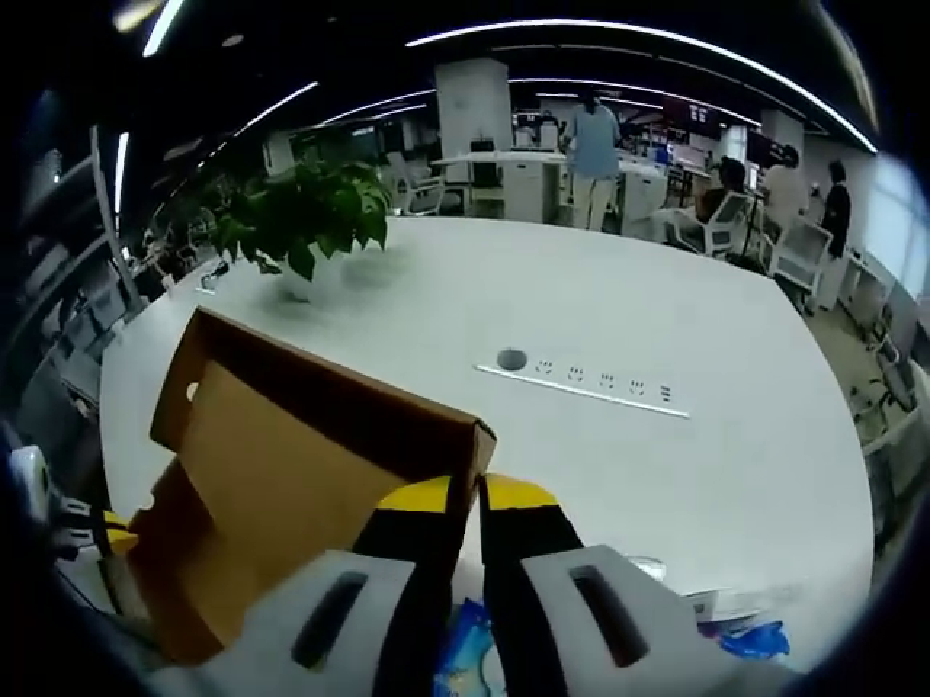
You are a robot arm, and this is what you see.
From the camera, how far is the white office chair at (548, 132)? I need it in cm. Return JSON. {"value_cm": 400.3}
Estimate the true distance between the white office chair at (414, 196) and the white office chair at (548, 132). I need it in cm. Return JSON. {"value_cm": 291.4}
